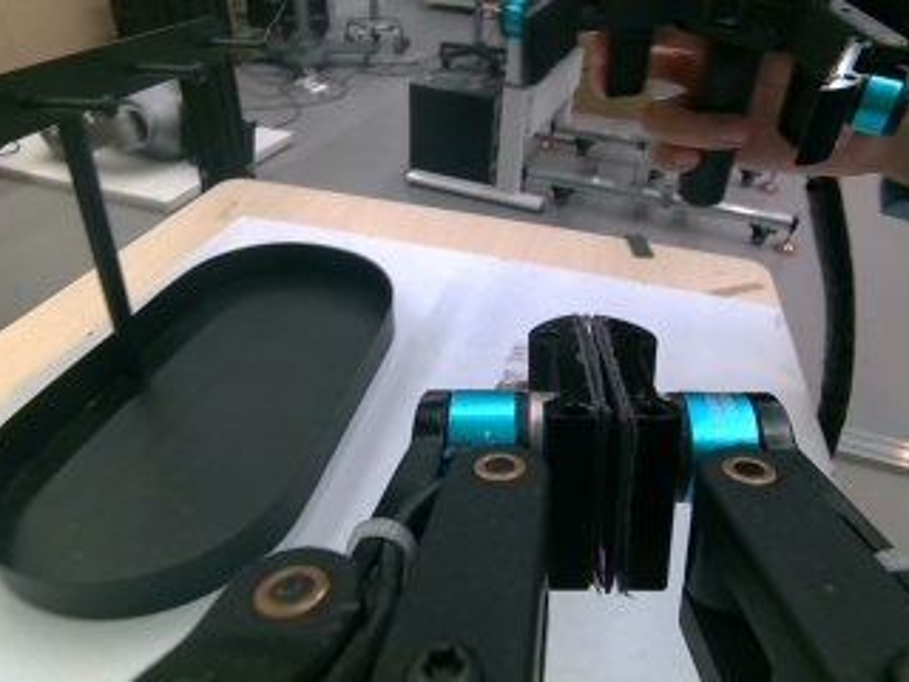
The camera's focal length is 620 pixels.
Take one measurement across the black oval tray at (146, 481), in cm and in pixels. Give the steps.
Physical size ≈ 28.5 cm
Edges: (12, 589), (386, 279)
Size in pixels = √((386 - 12)² + (589 - 279)²) = 486 px
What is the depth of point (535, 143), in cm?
245.5
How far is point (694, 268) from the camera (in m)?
0.614
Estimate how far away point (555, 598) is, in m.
0.302
